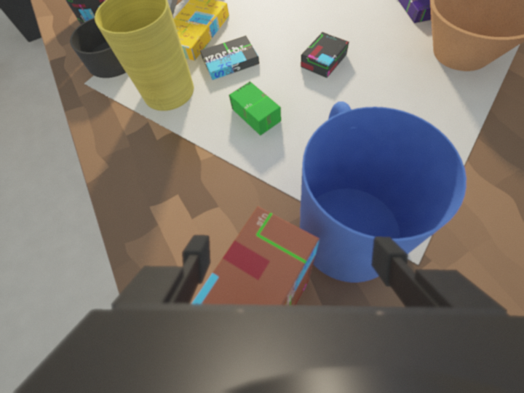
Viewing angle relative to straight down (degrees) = 28
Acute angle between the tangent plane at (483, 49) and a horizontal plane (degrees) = 67
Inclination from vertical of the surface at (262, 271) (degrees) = 90
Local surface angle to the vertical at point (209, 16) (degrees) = 90
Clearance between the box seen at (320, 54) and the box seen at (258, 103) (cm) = 7.6
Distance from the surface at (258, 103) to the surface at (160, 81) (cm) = 11.1
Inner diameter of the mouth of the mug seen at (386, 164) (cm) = 9.3
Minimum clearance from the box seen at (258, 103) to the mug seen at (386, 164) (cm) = 7.4
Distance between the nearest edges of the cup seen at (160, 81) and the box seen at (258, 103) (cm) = 5.7
